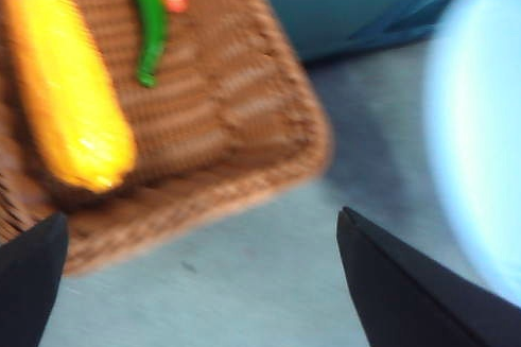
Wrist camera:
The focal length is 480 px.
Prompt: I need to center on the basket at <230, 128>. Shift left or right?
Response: right

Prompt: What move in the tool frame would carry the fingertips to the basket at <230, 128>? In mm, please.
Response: right 17 millimeters / down 61 millimeters / forward 205 millimeters

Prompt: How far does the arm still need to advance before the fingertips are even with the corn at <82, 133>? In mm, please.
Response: 128 millimeters

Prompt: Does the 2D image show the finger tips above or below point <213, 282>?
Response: above

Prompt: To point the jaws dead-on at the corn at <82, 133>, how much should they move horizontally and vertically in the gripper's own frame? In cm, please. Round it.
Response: left 7 centimeters / down 3 centimeters

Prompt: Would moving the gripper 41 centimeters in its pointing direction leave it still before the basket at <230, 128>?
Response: no

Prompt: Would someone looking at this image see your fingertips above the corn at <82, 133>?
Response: no

